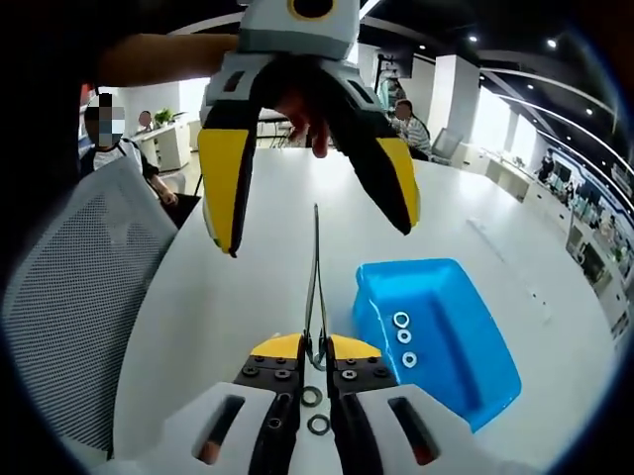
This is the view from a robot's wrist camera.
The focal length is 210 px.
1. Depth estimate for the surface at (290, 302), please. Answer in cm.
20.8 centimeters
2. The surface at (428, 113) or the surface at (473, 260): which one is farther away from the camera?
the surface at (428, 113)
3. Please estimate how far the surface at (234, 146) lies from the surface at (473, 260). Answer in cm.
36.2 centimeters
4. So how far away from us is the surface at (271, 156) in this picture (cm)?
59.5 centimeters
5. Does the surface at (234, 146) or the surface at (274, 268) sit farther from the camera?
the surface at (274, 268)
